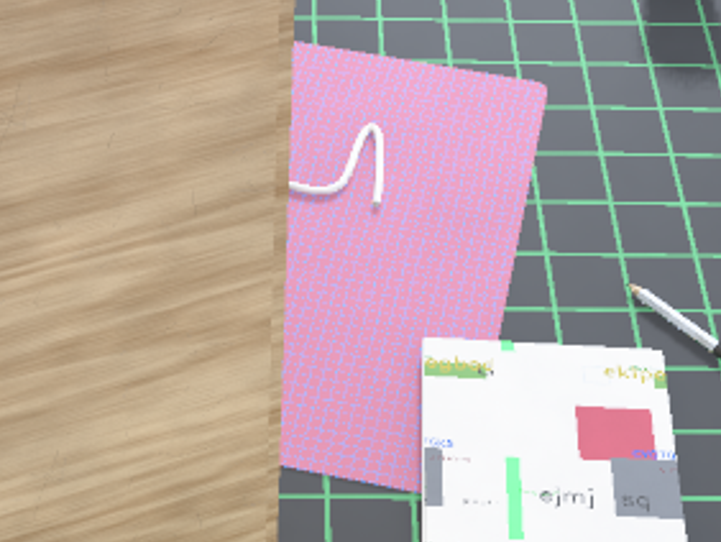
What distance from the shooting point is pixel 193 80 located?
62.8 cm

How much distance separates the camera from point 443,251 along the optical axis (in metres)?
1.302

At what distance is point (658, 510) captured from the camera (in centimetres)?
113.4

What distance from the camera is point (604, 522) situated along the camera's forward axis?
1125 millimetres

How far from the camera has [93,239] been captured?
66.2cm

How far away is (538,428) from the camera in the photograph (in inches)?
46.25

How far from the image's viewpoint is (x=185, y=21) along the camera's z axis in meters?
0.608

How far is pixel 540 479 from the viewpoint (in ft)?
3.759

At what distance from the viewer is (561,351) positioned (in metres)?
1.222
